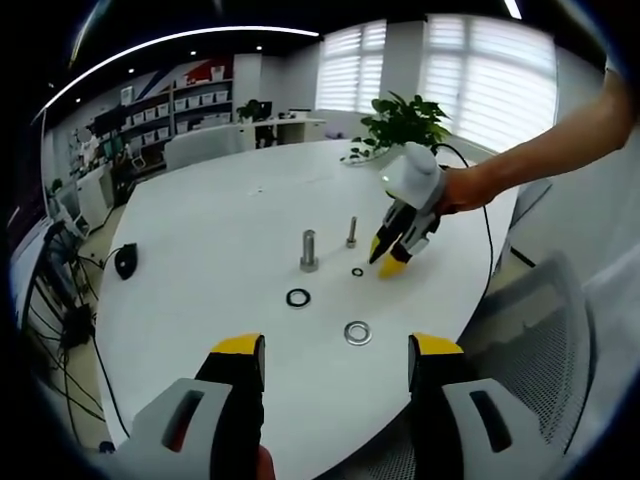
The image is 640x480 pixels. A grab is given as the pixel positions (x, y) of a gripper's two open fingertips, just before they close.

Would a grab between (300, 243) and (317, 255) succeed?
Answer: Yes

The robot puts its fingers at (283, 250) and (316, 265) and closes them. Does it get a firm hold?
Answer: No

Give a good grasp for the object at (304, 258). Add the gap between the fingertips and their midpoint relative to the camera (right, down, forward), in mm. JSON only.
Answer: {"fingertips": [[293, 242], [325, 256]], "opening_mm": 61, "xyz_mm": [-34, 7, 328]}

